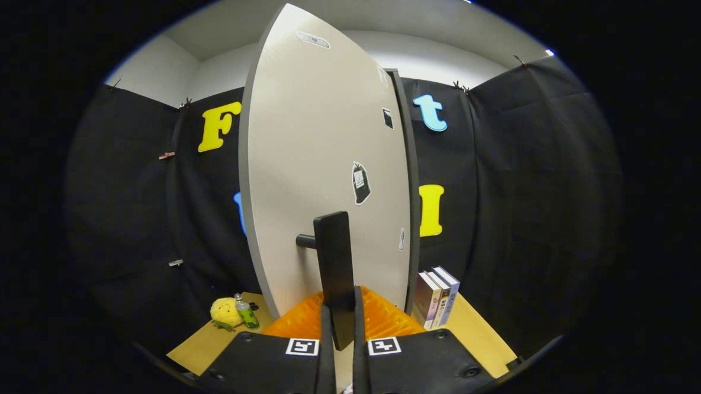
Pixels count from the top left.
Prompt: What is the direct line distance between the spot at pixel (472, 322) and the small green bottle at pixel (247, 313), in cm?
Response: Going straight from the spot at pixel (472, 322) to the small green bottle at pixel (247, 313) covers 82.3 centimetres.

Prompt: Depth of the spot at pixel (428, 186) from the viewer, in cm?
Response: The spot at pixel (428, 186) is at a depth of 91.4 centimetres.

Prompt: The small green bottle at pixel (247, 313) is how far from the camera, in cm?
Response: The range from the camera to the small green bottle at pixel (247, 313) is 48.3 centimetres.

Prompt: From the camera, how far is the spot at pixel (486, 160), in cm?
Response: From the lens, the spot at pixel (486, 160) is about 86.1 centimetres away.

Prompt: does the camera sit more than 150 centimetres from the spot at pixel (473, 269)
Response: No.

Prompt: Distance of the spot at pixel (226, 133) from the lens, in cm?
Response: The spot at pixel (226, 133) has a depth from the camera of 76.9 centimetres.

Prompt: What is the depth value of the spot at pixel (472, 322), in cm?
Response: The depth of the spot at pixel (472, 322) is 45.5 centimetres.

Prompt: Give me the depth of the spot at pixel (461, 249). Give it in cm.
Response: Seen from the camera, the spot at pixel (461, 249) lies at a depth of 95.2 centimetres.

